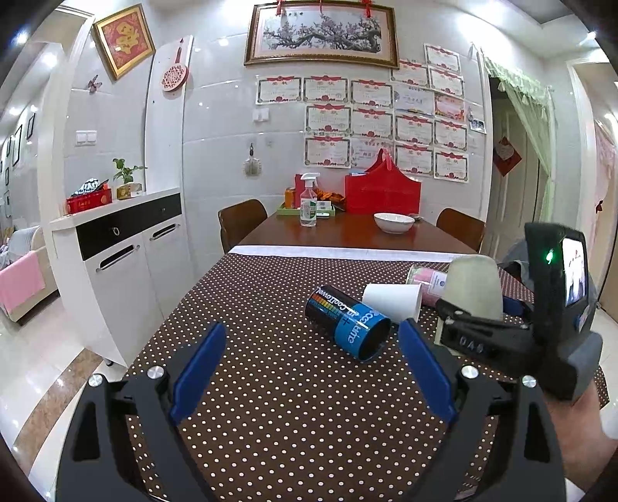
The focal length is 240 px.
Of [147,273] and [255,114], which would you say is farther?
[255,114]

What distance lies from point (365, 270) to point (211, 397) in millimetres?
435

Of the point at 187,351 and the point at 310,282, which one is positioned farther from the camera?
the point at 310,282

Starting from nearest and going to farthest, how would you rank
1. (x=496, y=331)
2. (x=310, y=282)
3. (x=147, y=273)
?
(x=496, y=331)
(x=310, y=282)
(x=147, y=273)

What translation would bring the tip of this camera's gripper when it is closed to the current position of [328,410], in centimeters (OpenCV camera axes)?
(1.9, 12.7, 8.5)

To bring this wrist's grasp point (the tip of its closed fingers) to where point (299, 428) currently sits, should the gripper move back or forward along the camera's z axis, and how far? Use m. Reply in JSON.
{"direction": "forward", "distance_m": 0.062}

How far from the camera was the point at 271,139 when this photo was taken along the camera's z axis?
51.40 inches

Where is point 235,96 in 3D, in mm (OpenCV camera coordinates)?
(-475, -1024, 1201)

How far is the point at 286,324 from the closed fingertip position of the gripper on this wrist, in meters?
0.245

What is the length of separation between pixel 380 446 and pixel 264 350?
0.643 feet

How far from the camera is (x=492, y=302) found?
7.11 inches

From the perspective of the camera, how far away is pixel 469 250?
71.8 centimetres

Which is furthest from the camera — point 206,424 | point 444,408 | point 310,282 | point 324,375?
point 310,282

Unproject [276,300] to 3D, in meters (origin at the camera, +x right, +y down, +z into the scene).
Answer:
(-0.062, 0.076, 0.426)

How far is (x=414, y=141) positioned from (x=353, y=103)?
0.439 meters

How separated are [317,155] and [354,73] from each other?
608 millimetres

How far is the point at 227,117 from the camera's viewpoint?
1.256 meters

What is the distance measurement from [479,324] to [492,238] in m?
2.660

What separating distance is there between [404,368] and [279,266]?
379mm

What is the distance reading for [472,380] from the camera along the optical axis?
2.43 inches

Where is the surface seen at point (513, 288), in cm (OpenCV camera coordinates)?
(52.8, 7.9, 44.6)

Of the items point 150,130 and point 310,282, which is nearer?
point 310,282

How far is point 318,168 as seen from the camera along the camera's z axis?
1359 mm

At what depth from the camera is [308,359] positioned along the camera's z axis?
292 mm

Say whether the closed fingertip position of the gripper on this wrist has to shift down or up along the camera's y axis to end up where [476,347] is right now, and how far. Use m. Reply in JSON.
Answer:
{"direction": "down", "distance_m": 0.030}

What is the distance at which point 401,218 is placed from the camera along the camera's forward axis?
964 mm

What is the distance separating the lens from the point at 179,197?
140.8 centimetres
